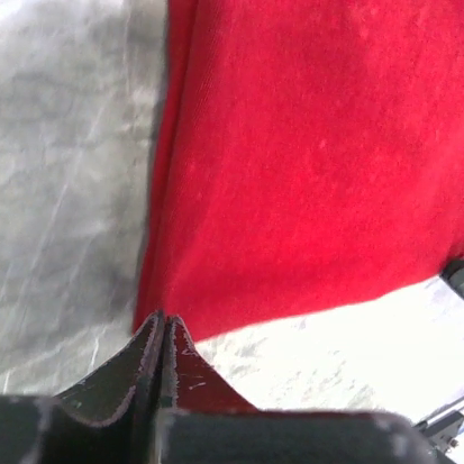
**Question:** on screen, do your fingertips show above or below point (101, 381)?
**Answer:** above

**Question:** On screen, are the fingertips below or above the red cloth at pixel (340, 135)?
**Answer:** below

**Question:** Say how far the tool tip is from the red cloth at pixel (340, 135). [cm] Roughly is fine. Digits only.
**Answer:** 11

